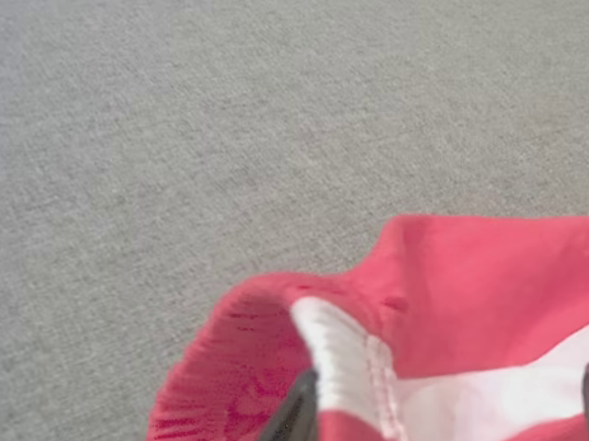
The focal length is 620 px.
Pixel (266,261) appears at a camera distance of 19 cm.
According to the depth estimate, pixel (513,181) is 23 cm from the camera.
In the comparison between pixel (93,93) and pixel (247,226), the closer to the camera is pixel (247,226).
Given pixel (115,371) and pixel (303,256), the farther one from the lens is pixel (303,256).
